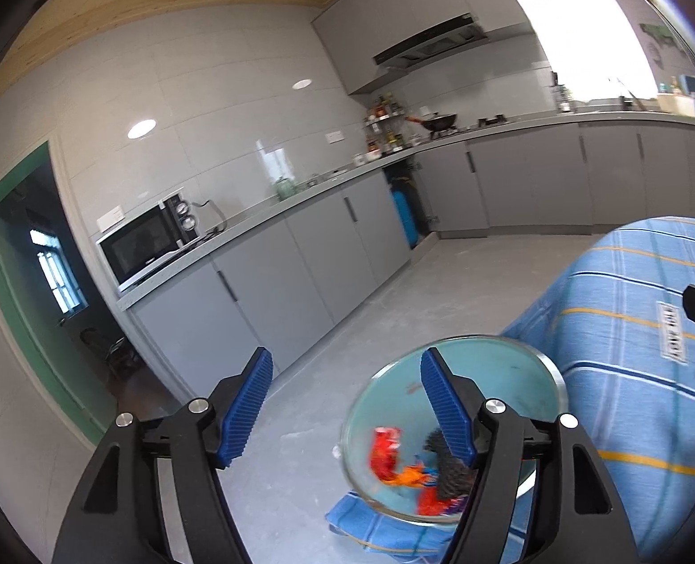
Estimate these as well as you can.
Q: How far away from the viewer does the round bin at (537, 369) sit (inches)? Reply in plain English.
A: The round bin at (537, 369) is at a depth of 9.1 inches.
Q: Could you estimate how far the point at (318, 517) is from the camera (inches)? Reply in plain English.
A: Seen from the camera, the point at (318, 517) lies at a depth of 24.4 inches.
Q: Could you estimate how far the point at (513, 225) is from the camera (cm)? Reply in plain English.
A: Measured from the camera, the point at (513, 225) is 169.7 centimeters away.
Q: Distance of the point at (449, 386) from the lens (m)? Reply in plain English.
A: The range from the camera to the point at (449, 386) is 0.089 meters.
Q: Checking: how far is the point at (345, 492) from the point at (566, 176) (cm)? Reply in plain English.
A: Measured in 3D, the distance from the point at (345, 492) to the point at (566, 176) is 199.7 centimeters.
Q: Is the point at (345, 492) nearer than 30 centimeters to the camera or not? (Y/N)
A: N.
